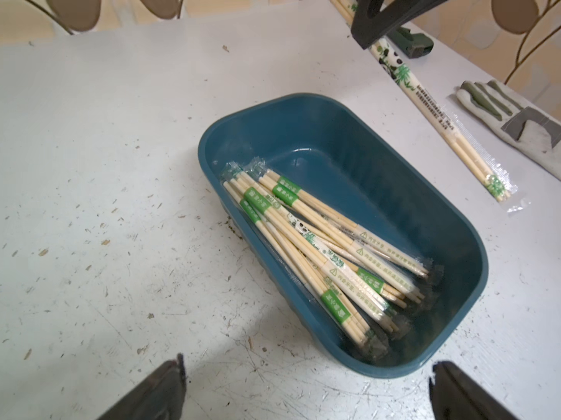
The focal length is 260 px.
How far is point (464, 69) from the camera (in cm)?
53.0
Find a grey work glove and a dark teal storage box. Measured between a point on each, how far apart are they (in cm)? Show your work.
Grey work glove: at (523, 126), depth: about 42.8 cm
Dark teal storage box: at (316, 144), depth: about 33.4 cm
Difference across the image: about 35.1 cm
Depth difference = 42.8 - 33.4 = 9.4 cm
Straight-line distance = sqrt(difference across the image^2 + depth difference^2) = sqrt(35.1^2 + 9.4^2) = 36.3 cm
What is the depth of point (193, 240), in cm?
24.4
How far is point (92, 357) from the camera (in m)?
0.187
